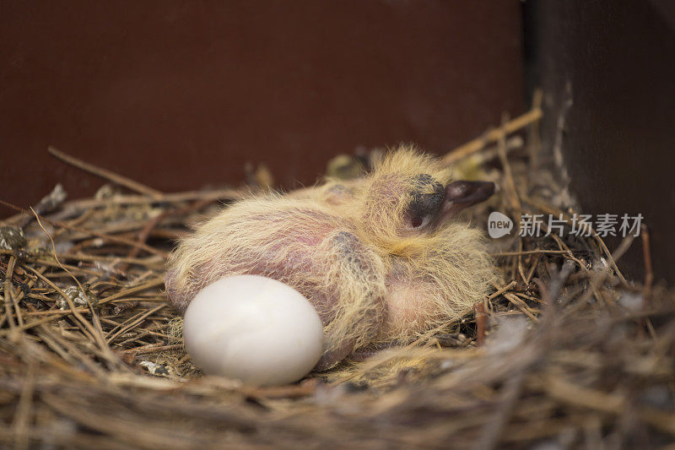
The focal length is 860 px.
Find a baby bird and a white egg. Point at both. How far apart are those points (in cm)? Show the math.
Baby bird: pixel (353, 252), depth ~ 24.7 cm
White egg: pixel (252, 331), depth ~ 21.9 cm
Difference across the image ~ 3.2 cm
Depth difference = 24.7 - 21.9 = 2.8 cm
Distance = sqrt(difference across the image**2 + depth difference**2) = sqrt(3.2**2 + 2.8**2) = 4.3 cm
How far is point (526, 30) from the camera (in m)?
0.315
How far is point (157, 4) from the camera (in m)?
0.294
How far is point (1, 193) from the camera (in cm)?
28.1
